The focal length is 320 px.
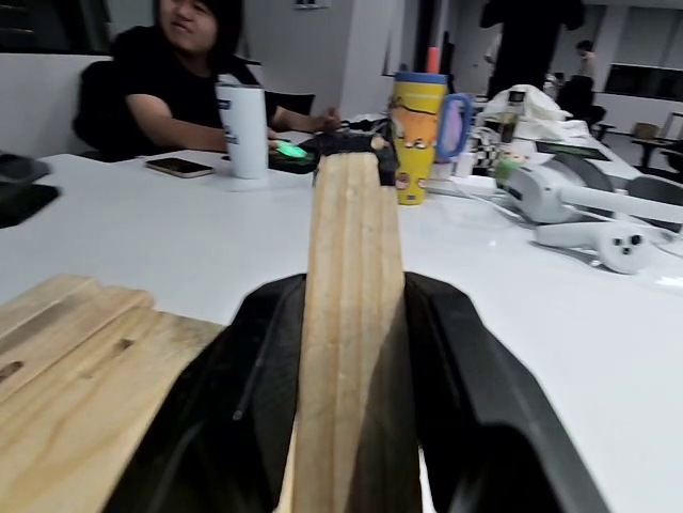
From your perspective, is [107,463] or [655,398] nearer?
[107,463]

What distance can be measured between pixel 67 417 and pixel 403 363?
0.667 ft

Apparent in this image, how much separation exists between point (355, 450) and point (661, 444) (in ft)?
0.855

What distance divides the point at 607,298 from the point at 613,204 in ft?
0.605

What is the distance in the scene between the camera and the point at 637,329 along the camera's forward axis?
31.4cm

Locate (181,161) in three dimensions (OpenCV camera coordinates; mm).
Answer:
(-370, -253, 734)

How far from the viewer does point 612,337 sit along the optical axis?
302 millimetres

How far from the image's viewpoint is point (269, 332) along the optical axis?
0.208ft

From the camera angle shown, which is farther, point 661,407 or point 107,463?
point 661,407

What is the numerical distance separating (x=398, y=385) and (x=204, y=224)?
0.458 m

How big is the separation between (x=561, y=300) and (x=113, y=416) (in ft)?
1.329

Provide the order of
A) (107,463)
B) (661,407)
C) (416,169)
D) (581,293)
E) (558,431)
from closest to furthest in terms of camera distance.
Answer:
1. (558,431)
2. (107,463)
3. (661,407)
4. (581,293)
5. (416,169)

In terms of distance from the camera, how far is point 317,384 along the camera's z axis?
0.075 metres

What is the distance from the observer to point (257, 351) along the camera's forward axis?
0.197ft

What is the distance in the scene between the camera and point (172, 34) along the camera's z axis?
0.874m

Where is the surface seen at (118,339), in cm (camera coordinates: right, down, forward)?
(-16.1, 4.7, 23.1)

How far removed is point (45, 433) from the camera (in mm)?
168

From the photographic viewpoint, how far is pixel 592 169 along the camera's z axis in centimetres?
48.8

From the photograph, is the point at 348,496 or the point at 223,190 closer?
the point at 348,496

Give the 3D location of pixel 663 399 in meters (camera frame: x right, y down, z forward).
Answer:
(0.241, 0.095, 0.242)

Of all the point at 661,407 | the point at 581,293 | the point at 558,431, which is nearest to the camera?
the point at 558,431

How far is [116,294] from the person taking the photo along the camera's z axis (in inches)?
10.90

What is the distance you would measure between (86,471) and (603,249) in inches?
20.97
